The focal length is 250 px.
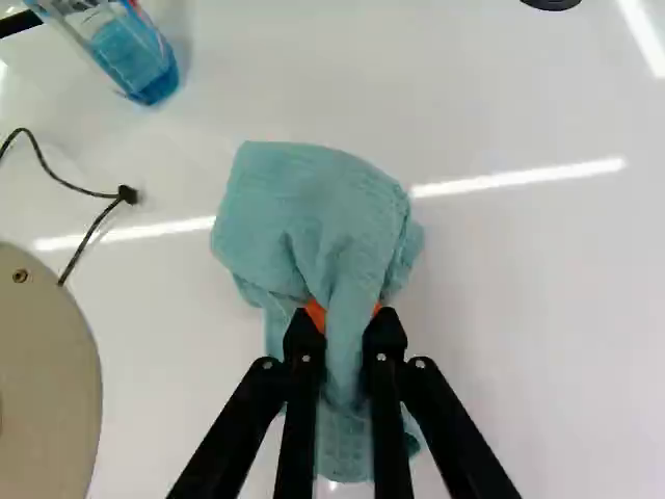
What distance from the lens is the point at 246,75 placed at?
0.826 ft

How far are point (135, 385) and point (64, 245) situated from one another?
151mm

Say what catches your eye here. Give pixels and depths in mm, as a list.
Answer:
- bunched green towel (302,208): 152 mm

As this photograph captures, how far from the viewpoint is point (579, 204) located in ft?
0.69

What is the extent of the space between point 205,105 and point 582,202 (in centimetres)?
36.3

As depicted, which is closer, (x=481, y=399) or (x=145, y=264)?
(x=481, y=399)

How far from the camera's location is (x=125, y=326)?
0.687 ft

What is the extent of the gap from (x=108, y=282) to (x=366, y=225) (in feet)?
0.78

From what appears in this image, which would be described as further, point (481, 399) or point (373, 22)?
point (373, 22)

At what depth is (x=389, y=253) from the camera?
13.7 cm

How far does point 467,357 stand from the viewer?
0.629 ft

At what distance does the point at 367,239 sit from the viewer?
0.438 ft

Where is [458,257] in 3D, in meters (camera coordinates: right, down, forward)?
(0.098, -0.001, 0.207)

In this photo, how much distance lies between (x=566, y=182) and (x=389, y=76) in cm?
19.1

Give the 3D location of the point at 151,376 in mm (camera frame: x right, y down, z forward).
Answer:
(-155, 96, 200)

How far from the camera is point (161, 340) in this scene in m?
0.21

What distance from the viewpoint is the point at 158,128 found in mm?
245
